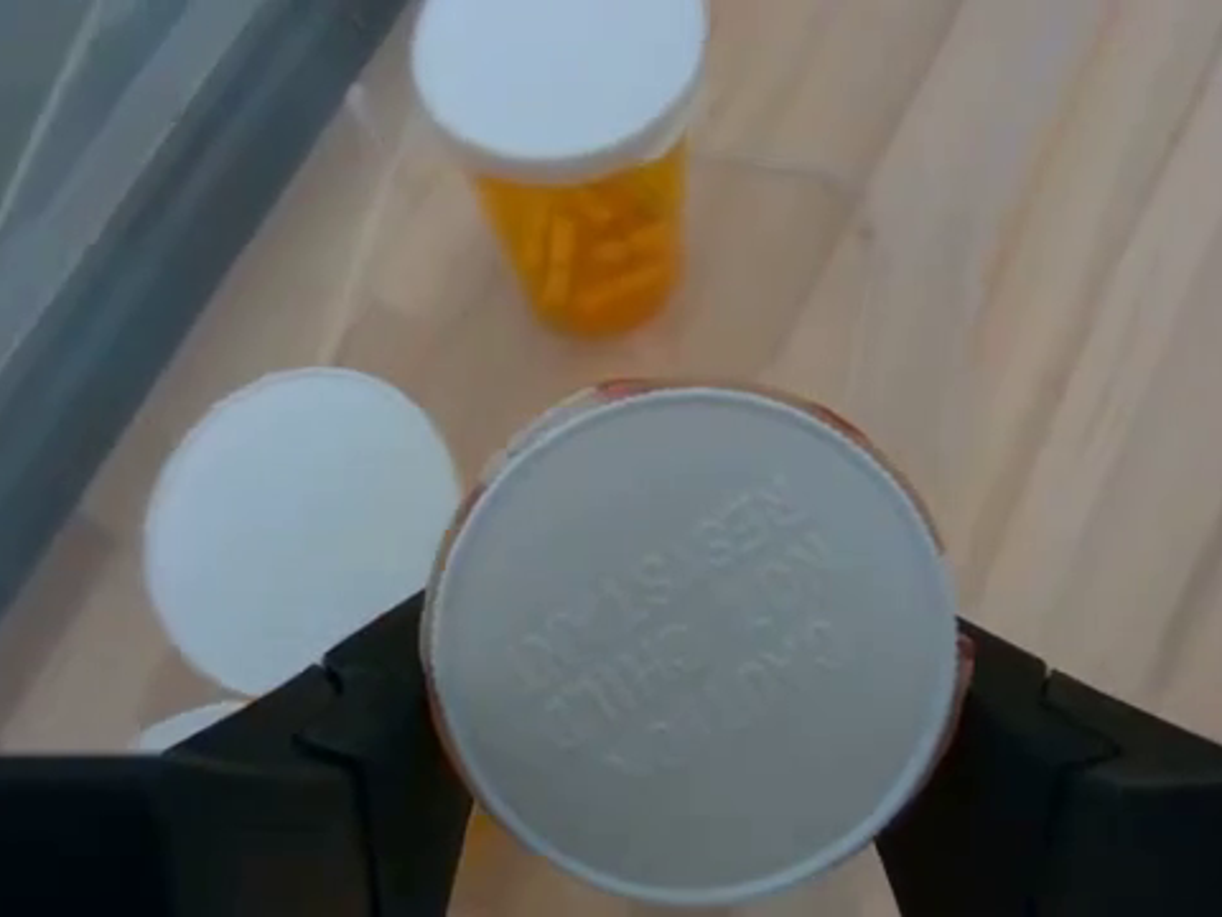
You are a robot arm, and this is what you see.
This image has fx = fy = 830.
From the camera's viewpoint, the closer of the white cap and the orange bottle is the white cap.
Edge to edge, the white cap spans 39 millimeters.
